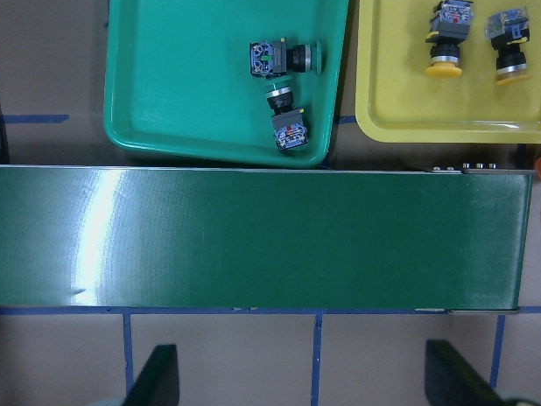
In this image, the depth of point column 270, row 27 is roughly eighteen inches.
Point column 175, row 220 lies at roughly seventeen inches from the camera.
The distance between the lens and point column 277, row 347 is twenty-one inches.
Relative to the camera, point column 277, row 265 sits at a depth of seventeen inches.
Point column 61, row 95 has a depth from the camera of eighteen inches.
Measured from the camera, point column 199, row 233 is seventeen inches away.
